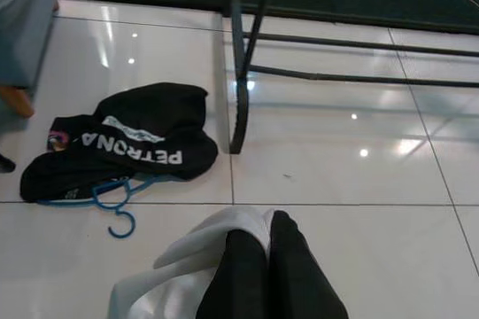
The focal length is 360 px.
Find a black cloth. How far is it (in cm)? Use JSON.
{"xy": [144, 130], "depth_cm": 76.1}
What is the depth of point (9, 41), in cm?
56.2
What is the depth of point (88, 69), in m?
0.860
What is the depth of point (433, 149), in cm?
94.5
